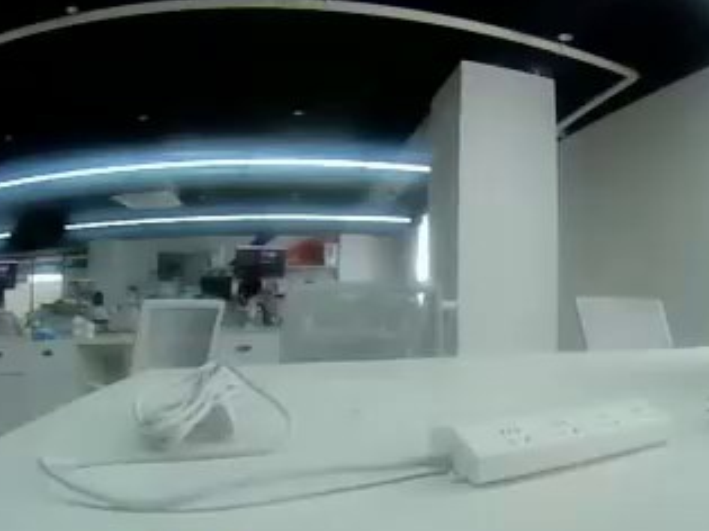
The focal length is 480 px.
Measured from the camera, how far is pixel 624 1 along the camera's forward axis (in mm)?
2115

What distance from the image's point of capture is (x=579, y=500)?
0.803 feet

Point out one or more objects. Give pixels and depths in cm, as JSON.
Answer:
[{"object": "power strip", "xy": [559, 437], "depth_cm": 31.3}]

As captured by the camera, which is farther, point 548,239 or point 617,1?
point 548,239

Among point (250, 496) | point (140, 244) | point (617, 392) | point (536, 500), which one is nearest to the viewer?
point (536, 500)

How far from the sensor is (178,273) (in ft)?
16.21

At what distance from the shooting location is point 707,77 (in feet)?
7.31

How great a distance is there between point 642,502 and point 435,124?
337.7cm

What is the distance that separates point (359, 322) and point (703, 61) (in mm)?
2726

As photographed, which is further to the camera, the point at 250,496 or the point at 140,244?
the point at 140,244

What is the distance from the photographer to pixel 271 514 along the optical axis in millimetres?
259

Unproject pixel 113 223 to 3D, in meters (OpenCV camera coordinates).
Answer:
(-2.799, -0.554, 4.962)

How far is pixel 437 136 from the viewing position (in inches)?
130.31

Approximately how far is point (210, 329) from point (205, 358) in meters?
0.12

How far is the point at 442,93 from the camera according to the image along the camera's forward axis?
3269 mm

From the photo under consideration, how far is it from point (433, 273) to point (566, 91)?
1.73 metres

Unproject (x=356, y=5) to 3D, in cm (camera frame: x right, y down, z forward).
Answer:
(-8.3, -150.9, 249.5)

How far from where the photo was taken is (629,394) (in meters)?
0.54
